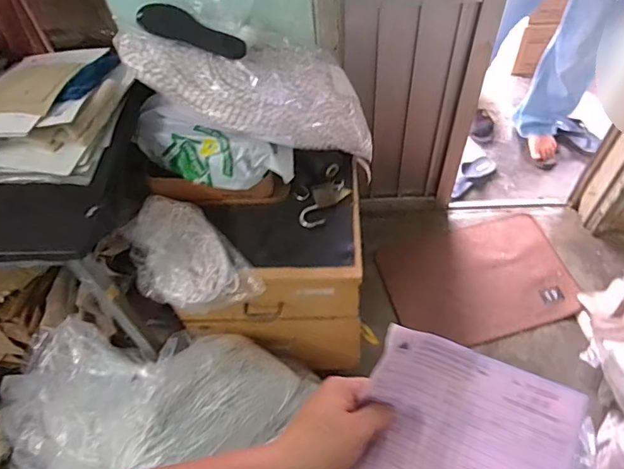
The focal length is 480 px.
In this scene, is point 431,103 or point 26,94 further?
point 431,103

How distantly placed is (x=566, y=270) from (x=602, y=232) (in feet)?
0.63

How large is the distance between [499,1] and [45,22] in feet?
3.16

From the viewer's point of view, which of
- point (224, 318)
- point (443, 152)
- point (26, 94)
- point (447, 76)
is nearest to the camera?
point (26, 94)

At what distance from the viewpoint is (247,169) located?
3.025 feet

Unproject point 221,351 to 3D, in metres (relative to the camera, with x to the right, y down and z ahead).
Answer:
(-0.192, 0.247, 1.038)

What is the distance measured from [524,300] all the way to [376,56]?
82.2cm

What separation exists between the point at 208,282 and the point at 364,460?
51.7 centimetres

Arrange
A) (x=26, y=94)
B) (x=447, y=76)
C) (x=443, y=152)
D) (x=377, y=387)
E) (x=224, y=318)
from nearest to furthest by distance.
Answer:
(x=377, y=387) < (x=26, y=94) < (x=224, y=318) < (x=447, y=76) < (x=443, y=152)

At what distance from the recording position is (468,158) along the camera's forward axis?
1.71 meters

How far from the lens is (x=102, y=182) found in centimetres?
83.2

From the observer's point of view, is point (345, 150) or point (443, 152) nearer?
point (345, 150)

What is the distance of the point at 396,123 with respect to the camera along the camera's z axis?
1345 mm

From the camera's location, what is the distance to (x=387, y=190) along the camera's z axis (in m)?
1.56

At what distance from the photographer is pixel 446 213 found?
1.59 meters

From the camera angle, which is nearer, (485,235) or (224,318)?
(224,318)

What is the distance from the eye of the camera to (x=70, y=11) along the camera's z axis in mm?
1000

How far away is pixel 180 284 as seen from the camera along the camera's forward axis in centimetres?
88.2

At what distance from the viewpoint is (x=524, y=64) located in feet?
6.28

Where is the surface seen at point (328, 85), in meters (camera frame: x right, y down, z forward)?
(0.034, -0.303, 0.966)

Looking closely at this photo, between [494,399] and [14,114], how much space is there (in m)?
0.85

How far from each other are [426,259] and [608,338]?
0.52 metres

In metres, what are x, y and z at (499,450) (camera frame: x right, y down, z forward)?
(0.164, 0.188, 0.429)
